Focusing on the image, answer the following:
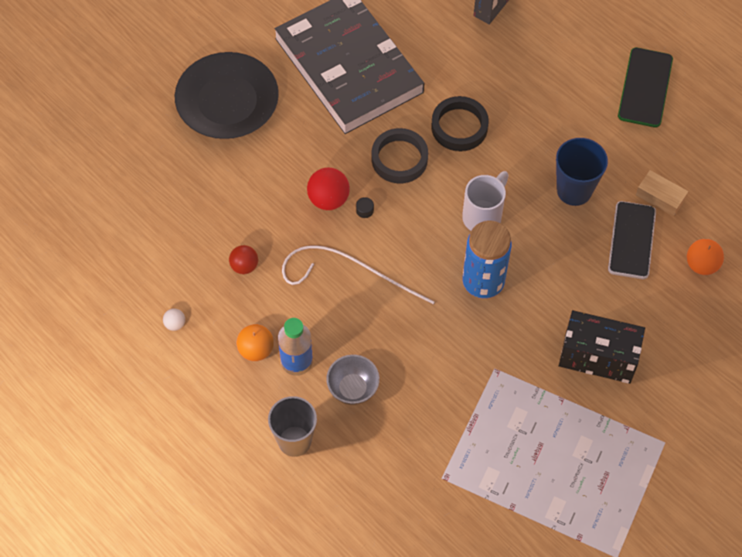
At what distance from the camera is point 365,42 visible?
9.013 feet

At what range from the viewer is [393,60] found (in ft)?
8.954

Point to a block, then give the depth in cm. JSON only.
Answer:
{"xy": [662, 193], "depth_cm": 261.3}

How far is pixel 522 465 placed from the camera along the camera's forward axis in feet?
7.927

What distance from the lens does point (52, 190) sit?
264.0 centimetres

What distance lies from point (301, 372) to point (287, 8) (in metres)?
0.738

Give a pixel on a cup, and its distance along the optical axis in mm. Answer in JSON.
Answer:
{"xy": [293, 425], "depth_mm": 2435}

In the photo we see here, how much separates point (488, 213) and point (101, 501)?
78.4 centimetres

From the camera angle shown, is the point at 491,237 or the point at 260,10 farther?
the point at 260,10

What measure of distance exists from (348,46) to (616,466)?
0.895 metres

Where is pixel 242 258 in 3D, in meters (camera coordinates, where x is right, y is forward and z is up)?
(-0.213, 2.528, 0.033)

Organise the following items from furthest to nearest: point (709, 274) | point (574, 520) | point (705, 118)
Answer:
point (705, 118) > point (709, 274) > point (574, 520)

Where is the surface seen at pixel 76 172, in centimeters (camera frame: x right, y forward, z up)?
(-51.3, 265.7, 18.5)

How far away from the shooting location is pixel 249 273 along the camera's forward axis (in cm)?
256.9

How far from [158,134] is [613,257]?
0.822 meters

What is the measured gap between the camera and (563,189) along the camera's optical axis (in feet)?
8.503

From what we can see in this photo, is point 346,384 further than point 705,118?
No

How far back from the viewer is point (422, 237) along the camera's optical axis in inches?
102.44

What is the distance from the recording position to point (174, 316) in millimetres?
2492
